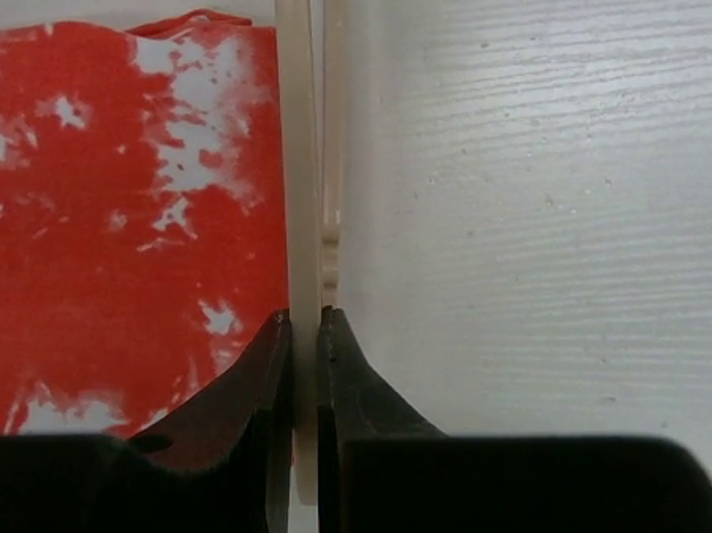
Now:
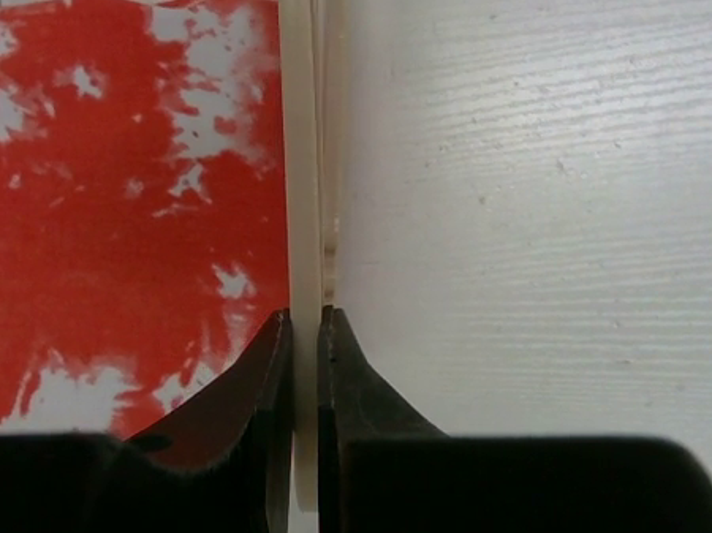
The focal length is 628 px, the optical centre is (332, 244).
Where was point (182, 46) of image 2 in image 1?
[167, 78]
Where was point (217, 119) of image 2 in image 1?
[202, 152]
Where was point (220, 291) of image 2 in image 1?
[207, 327]
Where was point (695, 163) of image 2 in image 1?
[685, 202]
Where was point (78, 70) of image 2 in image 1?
[60, 100]
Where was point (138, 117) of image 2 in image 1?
[122, 149]
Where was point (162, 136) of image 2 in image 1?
[146, 169]
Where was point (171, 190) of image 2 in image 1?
[155, 224]
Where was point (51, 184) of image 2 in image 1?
[34, 215]
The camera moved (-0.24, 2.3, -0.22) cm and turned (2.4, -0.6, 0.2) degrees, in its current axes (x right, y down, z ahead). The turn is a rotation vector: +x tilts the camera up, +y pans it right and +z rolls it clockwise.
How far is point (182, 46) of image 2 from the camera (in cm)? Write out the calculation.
In image 1: (167, 78)
Lens distortion: small
With the camera's turn undone = (167, 78) rotated by (-2.4, 0.6, -0.2) degrees = (175, 107)
Parallax in y = 107 - 46 = 61 px
Pixels from centre = 107 - 244 = -137 px
Depth = (focal length * move down - pixels from centre * move ahead) / parallax = (628 * 2.3 - (-137) * (-0.22)) / 61 = (1444.4 - 30.14) / 61 = 1414.26 / 61 = 23.2 cm
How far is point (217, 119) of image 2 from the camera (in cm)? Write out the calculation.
In image 1: (202, 152)
Lens distortion: small
With the camera's turn undone = (202, 152) rotated by (-2.4, 0.6, -0.2) degrees = (209, 179)
Parallax in y = 179 - 119 = 60 px
Pixels from centre = 179 - 244 = -65 px
Depth = (focal length * move down - pixels from centre * move ahead) / parallax = (628 * 2.3 - (-65) * (-0.22)) / 60 = (1444.4 - 14.3) / 60 = 1430.1 / 60 = 23.8 cm
